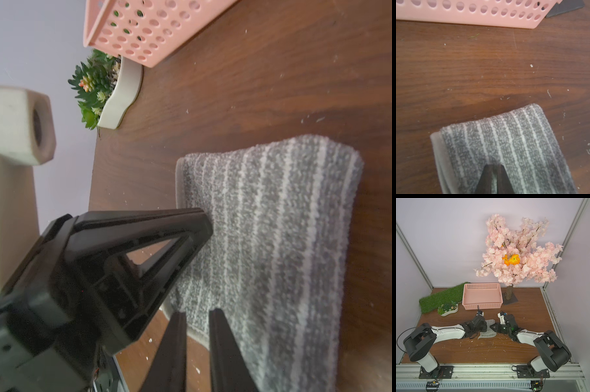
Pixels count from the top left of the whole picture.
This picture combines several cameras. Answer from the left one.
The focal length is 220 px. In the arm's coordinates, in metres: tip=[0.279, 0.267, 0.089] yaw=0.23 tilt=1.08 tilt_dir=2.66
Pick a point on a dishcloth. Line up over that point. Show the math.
Dishcloth: at (274, 220)
Spot straight below the gripper: (253, 305)
Gap right in the image ~ 0.019 m
Gap up in the image ~ 0.042 m
Image right, in the arm's axes = (cos(yaw), sin(yaw)) = (cos(0.23), sin(0.23)) = (0.974, 0.228)
Image up, in the arm's axes = (-sin(yaw), cos(yaw)) = (-0.228, 0.974)
Move = gap right * image right + gap up * image up = 0.019 * (0.974, 0.228) + 0.042 * (-0.228, 0.974) = (0.009, 0.045) m
Target = tip + move = (0.279, 0.267) + (0.009, 0.045) = (0.288, 0.312) m
Length of the move = sqrt(0.009**2 + 0.045**2) = 0.046 m
Lined up to begin with (within 0.02 m)? 0.046 >= 0.02, so no
